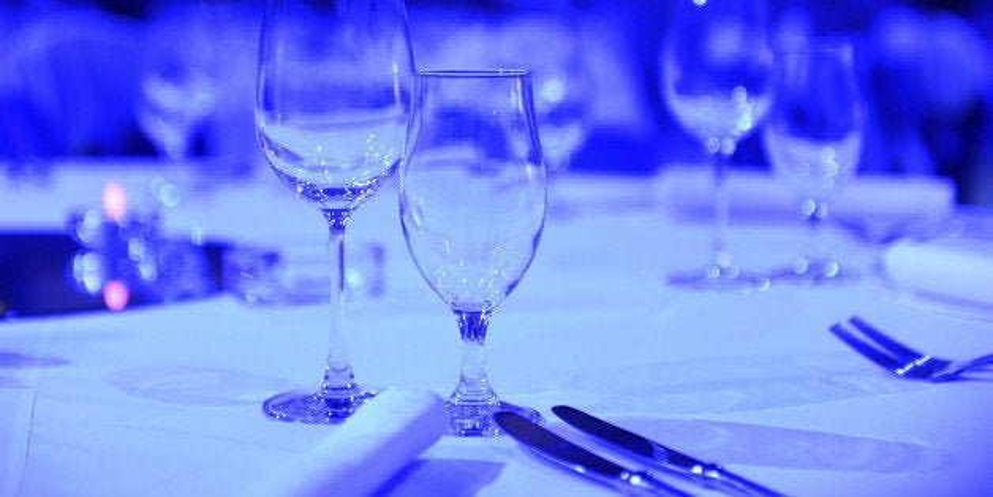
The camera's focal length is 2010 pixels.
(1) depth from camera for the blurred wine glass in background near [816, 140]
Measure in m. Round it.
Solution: ~1.32 m
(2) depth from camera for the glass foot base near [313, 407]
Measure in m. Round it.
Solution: ~0.97 m
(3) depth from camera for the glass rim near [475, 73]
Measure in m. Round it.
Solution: ~0.91 m
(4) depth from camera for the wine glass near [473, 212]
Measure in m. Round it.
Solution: ~0.91 m
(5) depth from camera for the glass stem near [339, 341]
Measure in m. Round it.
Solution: ~0.98 m
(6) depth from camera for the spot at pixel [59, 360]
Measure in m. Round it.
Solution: ~1.08 m
